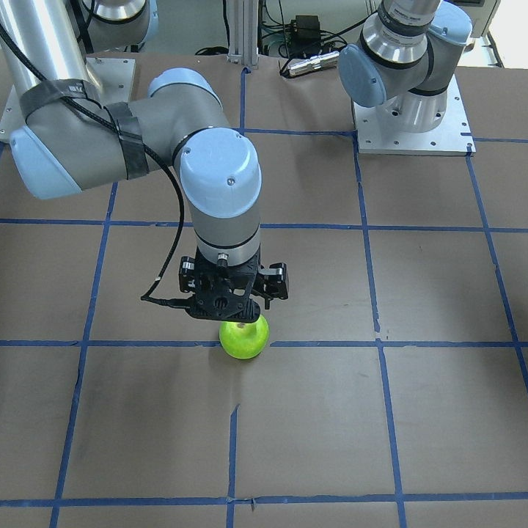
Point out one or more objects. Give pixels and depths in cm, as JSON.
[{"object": "aluminium frame post", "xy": [243, 14], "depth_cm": 108.8}]
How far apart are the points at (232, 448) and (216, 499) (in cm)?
7.2
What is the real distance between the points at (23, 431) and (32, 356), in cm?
12.0
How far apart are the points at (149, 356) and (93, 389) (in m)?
0.098
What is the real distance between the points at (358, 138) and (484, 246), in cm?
34.1
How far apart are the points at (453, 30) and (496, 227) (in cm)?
37.2
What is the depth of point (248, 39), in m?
1.144
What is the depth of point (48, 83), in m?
0.508
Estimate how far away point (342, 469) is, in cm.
76.4
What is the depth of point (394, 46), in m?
0.846
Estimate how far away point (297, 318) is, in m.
0.879
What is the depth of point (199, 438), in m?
0.774
